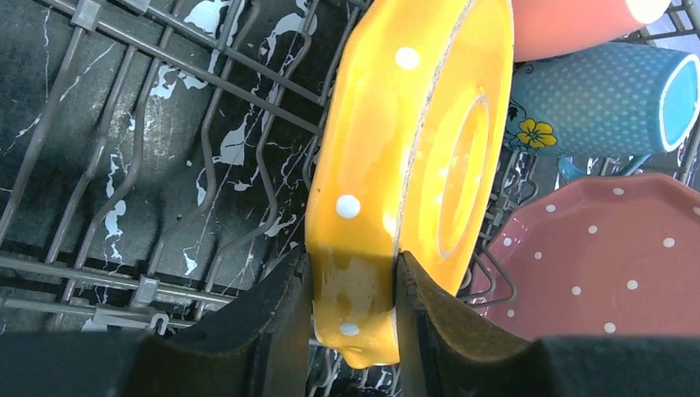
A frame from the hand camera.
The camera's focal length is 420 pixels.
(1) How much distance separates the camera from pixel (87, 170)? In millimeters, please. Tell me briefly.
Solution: Pixel (87, 170) sits 182 millimeters from the camera.
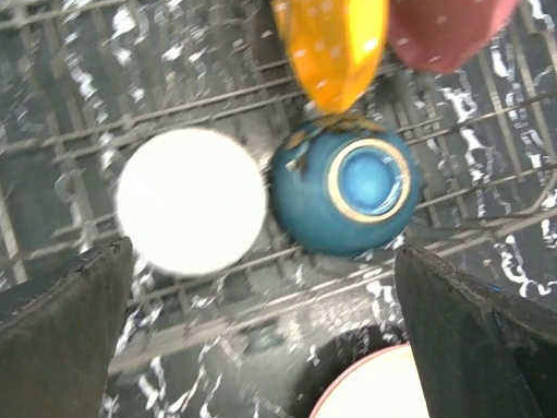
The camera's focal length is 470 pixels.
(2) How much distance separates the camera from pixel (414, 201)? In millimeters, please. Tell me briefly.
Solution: Pixel (414, 201) sits 360 millimeters from the camera.
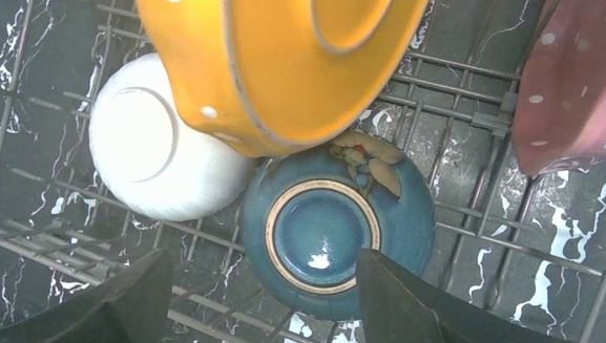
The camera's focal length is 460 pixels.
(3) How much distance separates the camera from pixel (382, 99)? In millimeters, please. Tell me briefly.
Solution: Pixel (382, 99) sits 308 millimeters from the camera.
